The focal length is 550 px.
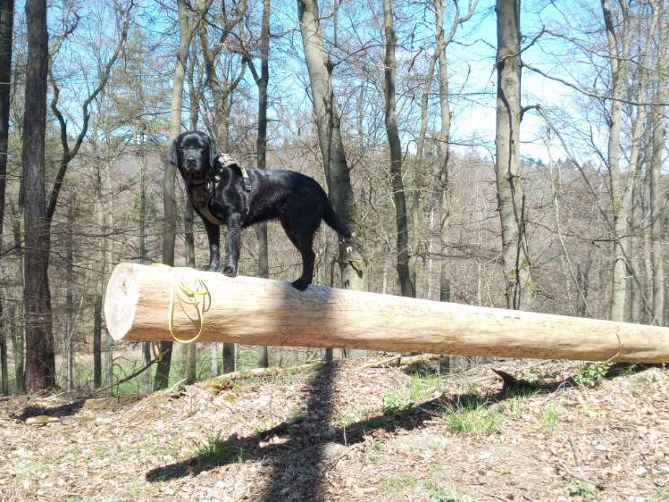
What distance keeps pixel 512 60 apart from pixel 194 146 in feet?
17.6

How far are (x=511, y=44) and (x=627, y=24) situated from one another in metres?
13.9

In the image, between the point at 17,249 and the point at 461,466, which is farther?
the point at 17,249

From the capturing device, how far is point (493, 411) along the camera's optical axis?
5.27 m

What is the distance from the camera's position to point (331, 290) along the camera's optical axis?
4.34 m

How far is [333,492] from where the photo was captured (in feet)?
13.3

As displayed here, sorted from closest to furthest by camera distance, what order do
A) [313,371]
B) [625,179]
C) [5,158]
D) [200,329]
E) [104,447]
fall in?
[200,329] < [104,447] < [313,371] < [5,158] < [625,179]

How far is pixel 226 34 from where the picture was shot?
1318 cm

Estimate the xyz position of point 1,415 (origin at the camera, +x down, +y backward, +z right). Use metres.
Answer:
(1.92, -6.15, -3.88)

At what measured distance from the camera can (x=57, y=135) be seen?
17.7 meters

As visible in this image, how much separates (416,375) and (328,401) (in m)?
1.24

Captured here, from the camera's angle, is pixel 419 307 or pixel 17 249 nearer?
pixel 419 307

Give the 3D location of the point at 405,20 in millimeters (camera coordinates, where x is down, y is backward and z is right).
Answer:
(-6323, -15074, 1942)

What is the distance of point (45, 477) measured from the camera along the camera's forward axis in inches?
177

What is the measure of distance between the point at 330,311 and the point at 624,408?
316cm

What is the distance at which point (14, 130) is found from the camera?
1837 centimetres

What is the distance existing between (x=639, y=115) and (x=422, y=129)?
27.8 ft

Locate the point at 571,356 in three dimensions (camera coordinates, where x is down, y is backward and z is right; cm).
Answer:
(105, -555, 234)

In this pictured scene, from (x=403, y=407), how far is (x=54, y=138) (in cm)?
1625

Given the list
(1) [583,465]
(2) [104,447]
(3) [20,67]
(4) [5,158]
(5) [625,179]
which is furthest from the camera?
(5) [625,179]

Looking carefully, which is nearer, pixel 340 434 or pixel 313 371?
pixel 340 434

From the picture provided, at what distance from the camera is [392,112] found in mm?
13433

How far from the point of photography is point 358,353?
10.5 m
